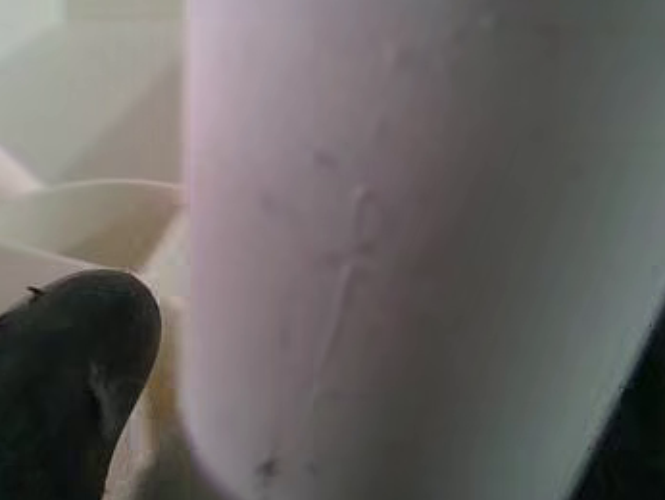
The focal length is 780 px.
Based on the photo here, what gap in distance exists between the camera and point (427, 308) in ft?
0.180

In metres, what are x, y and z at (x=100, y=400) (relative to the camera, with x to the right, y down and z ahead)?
(-0.023, 0.015, 0.077)

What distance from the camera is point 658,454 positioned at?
0.076 m

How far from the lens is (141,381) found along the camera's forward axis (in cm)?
8.7

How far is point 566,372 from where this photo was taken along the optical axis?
0.193 ft

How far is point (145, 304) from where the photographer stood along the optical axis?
3.58 inches

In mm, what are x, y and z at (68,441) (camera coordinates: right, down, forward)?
(-24, 17, 70)

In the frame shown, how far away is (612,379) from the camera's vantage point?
0.213 ft

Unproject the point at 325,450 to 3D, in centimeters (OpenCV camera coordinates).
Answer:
(-0.1, 1.6, 6.2)

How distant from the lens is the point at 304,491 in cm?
6.5

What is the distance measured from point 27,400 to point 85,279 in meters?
0.022

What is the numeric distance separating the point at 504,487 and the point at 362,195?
28mm

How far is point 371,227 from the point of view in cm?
5.4

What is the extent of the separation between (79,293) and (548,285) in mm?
51

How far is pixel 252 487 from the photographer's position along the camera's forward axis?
6.9cm
